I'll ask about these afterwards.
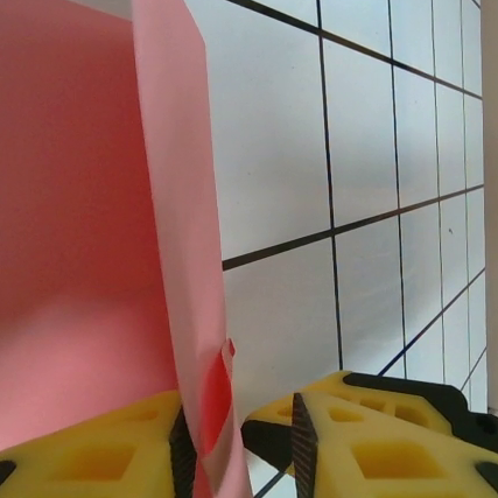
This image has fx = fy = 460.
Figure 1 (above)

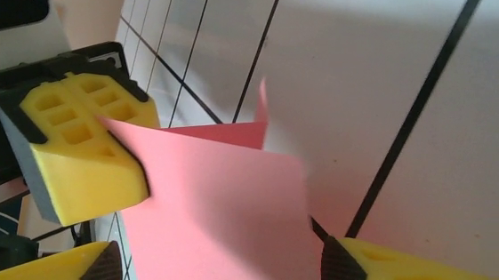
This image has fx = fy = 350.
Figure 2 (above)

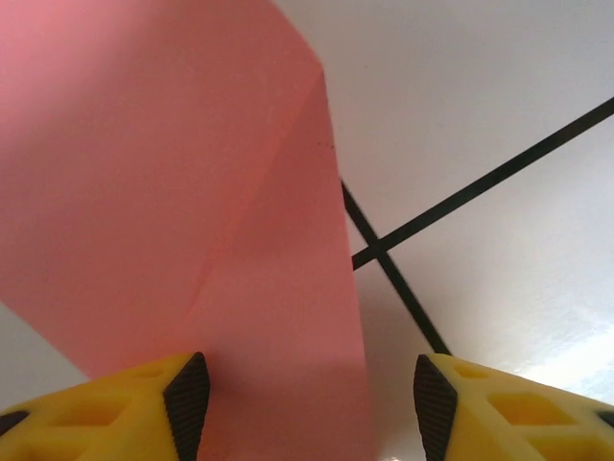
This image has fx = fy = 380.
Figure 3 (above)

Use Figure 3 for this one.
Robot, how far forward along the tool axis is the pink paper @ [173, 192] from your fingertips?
44 mm.
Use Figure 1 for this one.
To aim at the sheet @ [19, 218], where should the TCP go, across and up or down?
Left 55 mm and up 28 mm.
